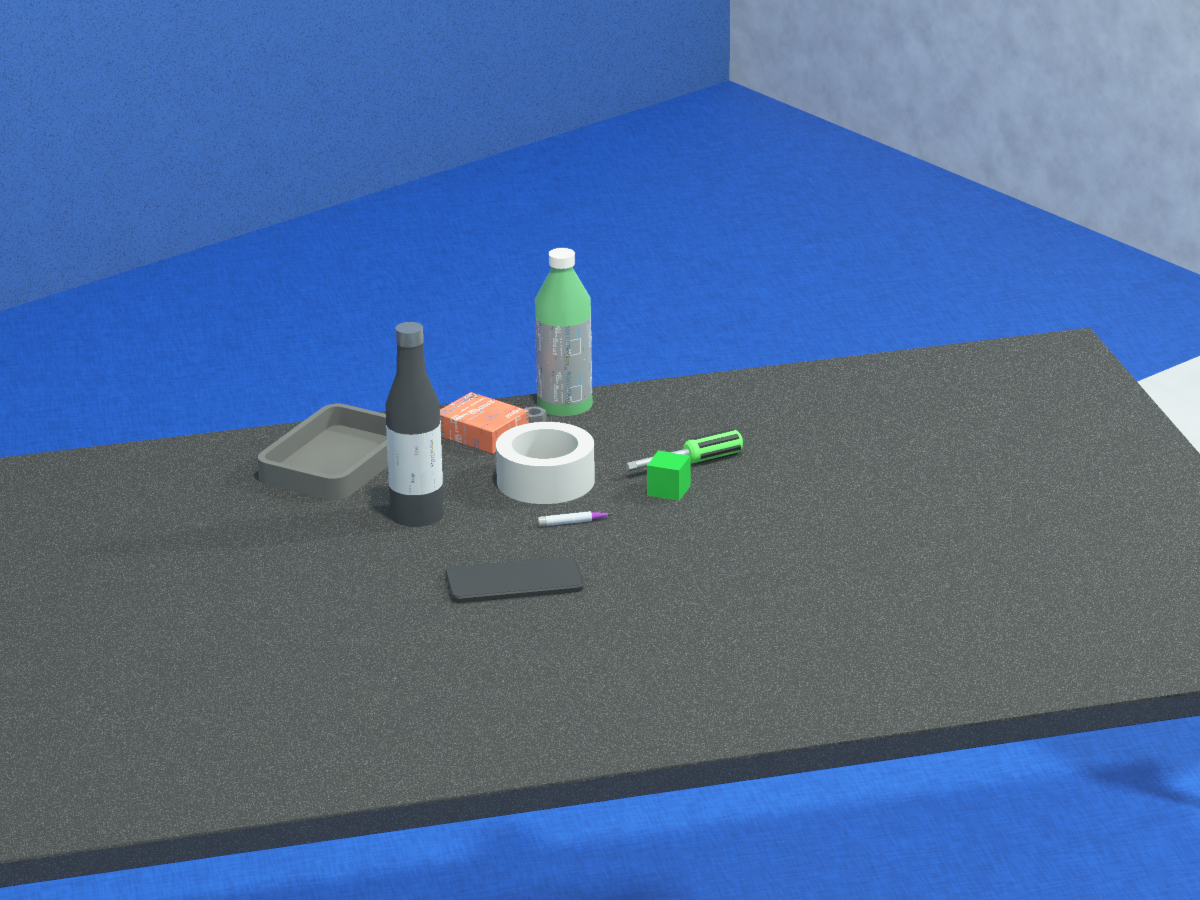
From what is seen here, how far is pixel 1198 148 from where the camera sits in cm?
661.0

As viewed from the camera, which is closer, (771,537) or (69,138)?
(771,537)

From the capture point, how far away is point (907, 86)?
7187 millimetres

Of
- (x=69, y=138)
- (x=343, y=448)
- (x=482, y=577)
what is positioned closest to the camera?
(x=482, y=577)

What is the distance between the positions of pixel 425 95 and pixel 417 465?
3.182m

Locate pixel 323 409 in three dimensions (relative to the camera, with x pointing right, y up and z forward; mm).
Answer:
(-324, 47, 4247)

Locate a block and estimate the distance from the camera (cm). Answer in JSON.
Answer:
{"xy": [668, 475], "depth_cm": 407.9}

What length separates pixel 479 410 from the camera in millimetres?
4234

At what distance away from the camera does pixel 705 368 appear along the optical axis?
251.01 inches

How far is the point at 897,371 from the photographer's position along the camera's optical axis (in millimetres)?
4380

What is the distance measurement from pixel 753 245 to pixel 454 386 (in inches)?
31.73

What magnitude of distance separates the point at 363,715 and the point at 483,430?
23.59 inches

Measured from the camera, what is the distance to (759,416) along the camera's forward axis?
4.276m

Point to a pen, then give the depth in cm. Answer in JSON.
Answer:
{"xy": [570, 518], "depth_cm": 403.7}

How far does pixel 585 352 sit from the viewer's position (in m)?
4.261

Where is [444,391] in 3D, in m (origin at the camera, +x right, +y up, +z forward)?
(-0.270, 0.102, 6.308)

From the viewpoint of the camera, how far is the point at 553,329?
4.235 metres

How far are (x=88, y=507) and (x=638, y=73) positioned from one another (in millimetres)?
3520

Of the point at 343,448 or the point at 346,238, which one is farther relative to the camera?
the point at 346,238
